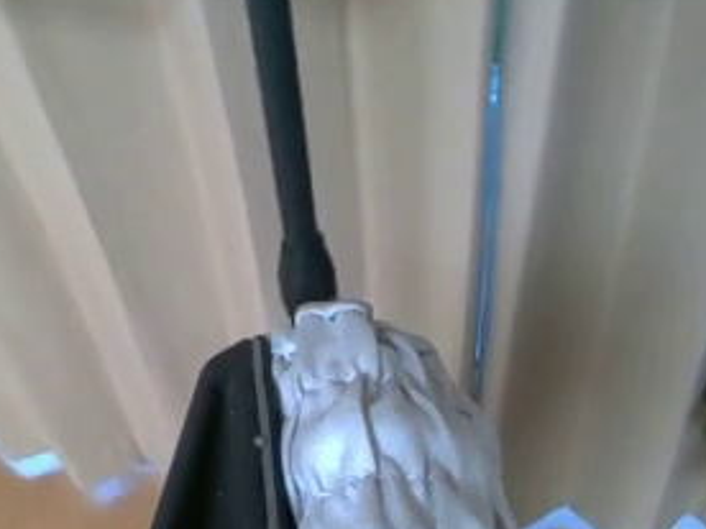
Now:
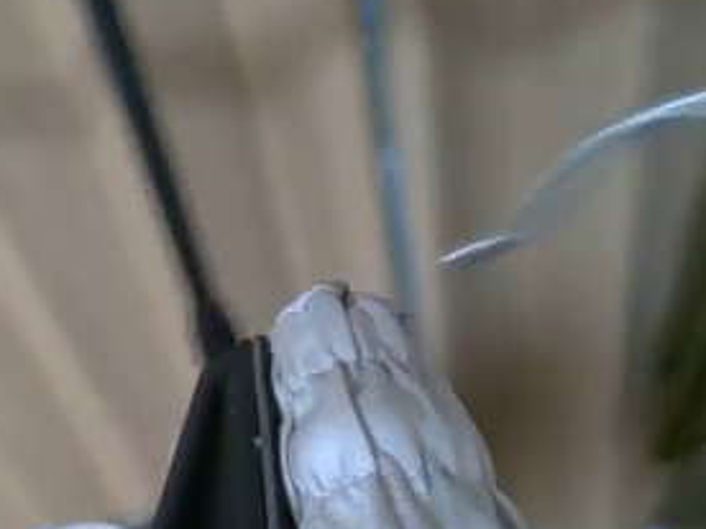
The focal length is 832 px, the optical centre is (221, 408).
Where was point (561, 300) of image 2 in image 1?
[661, 258]
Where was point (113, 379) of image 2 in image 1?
[151, 297]
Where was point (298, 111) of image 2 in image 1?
[404, 15]
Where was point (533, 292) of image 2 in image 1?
[631, 247]
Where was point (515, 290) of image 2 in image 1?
[612, 242]
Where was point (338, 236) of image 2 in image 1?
[426, 164]
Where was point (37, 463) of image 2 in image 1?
[58, 377]
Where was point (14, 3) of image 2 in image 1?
out of view
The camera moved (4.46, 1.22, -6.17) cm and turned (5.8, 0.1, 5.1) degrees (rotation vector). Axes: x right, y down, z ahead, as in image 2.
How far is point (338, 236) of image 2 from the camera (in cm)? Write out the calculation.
Match in image 1: (426, 164)
Lens distortion: small
Without the rotation = (426, 164) rotated by (-5.8, -0.1, -5.1) degrees = (401, 237)
Disparity in x = 401 − 338 = 63 px
Pixels from centre = 401 − 221 = 180 px
Depth = (focal length × move right − pixels from centre × move ahead) / disparity = (832 × 4.46 − 180 × (-6.17)) / 63 = (3710.72 − (-1110.6)) / 63 = 4821.32 / 63 = 76.5 cm
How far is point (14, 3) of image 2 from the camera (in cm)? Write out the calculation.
Match in image 1: out of view, so can't triangulate
Depth by eye ≈ 65.0 cm
